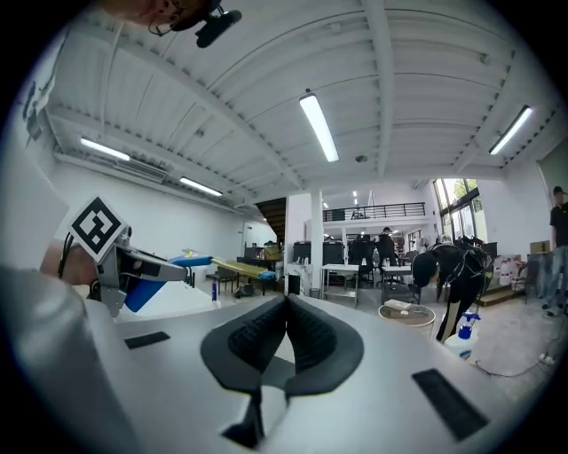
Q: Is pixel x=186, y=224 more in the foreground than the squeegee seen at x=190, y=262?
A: no
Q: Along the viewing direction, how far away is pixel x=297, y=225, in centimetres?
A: about 442.7 cm
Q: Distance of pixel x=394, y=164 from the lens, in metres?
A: about 2.440 m
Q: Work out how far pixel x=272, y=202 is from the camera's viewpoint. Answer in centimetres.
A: about 470.3 cm
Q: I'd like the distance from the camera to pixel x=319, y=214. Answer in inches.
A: about 129.8 in
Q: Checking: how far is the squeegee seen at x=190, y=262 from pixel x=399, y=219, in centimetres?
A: about 896.1 cm
